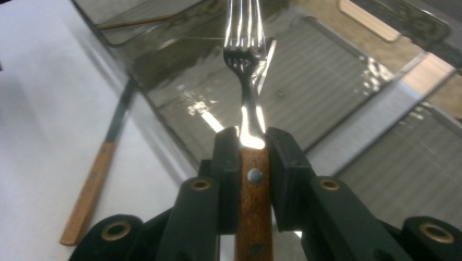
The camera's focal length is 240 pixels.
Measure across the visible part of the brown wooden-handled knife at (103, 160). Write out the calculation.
True size ≈ 17.6 cm
Endpoints: (69, 245), (135, 85)
Size in pixels = √((135 - 69)² + (245 - 85)²) = 173 px
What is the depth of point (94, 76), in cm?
29.4
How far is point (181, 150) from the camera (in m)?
0.248
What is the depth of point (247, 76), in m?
0.100
